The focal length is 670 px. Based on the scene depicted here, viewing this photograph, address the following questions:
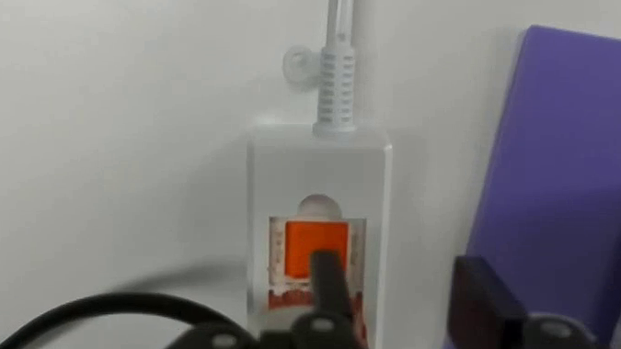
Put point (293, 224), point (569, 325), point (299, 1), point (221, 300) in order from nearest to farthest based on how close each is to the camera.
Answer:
1. point (569, 325)
2. point (293, 224)
3. point (299, 1)
4. point (221, 300)

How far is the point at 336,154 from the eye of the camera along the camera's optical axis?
222mm

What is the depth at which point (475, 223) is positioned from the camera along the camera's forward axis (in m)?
0.27

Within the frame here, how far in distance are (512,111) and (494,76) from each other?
0.59 inches

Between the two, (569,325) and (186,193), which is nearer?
(569,325)

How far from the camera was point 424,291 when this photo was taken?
274 millimetres

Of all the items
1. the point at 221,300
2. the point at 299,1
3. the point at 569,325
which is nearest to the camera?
the point at 569,325

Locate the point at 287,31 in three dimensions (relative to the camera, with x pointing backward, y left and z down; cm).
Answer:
(-25.4, 0.9, -5.3)

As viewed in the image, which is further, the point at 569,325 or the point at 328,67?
the point at 328,67

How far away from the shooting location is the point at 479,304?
0.482 feet

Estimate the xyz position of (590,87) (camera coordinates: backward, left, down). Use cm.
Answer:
(-26.1, -10.4, -3.2)

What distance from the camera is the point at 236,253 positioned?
26.9 cm

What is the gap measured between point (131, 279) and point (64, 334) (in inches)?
1.51

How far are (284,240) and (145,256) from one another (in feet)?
0.24

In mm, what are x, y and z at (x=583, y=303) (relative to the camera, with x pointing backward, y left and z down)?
(-277, -111, 53)

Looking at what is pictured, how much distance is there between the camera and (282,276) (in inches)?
9.00

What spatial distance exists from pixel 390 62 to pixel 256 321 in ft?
0.35

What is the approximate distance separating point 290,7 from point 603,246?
0.506ft

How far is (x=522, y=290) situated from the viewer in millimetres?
275

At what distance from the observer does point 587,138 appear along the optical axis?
0.26 meters

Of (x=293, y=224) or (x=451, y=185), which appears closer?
(x=293, y=224)

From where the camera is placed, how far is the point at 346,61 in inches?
9.25

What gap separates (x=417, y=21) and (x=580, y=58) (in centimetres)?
6.2
